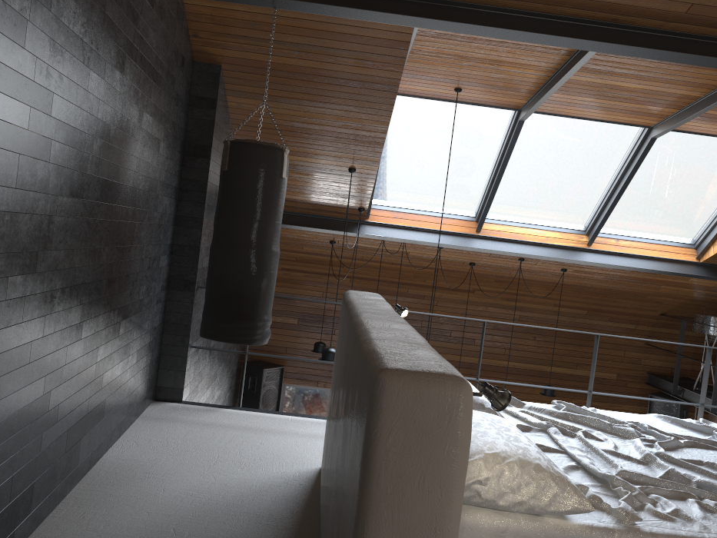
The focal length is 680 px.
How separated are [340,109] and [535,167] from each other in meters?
2.65

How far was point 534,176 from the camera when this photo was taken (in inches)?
292

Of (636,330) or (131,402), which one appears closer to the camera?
(131,402)

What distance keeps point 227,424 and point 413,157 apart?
3.70 metres

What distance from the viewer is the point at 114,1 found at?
312cm

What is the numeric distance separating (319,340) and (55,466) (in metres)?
6.95

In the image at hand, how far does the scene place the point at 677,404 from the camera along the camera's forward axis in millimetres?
9643

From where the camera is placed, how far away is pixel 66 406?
3.15 meters

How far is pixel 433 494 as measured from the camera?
5.27ft

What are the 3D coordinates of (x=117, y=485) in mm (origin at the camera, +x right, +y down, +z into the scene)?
(-1246, 1120, 3526)

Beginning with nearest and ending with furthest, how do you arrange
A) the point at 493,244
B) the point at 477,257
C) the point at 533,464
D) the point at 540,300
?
1. the point at 533,464
2. the point at 493,244
3. the point at 477,257
4. the point at 540,300

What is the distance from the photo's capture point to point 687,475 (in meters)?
2.69

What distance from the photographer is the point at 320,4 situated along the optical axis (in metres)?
4.23

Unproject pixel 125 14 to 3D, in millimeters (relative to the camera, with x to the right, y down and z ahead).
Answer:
(-1142, -1245, 3309)

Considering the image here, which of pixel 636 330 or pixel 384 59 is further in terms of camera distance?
pixel 636 330

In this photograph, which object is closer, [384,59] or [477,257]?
[384,59]

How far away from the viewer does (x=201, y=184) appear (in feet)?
17.2

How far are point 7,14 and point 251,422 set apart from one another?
349cm

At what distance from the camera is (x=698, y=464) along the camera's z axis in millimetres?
2953

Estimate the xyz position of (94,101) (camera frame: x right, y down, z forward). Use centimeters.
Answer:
(-118, -74, 300)

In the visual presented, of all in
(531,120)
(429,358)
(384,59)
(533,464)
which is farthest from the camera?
(531,120)

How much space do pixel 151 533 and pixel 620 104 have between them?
5.28 metres

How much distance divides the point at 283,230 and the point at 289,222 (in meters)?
0.59
